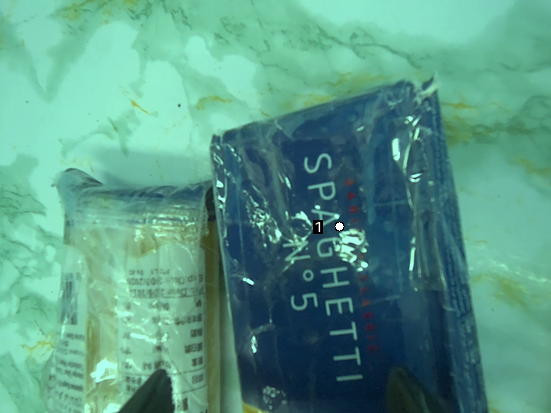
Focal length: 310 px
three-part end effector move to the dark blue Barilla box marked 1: right by 0.02 meters, up by 0.04 meters, forward by 0.02 meters
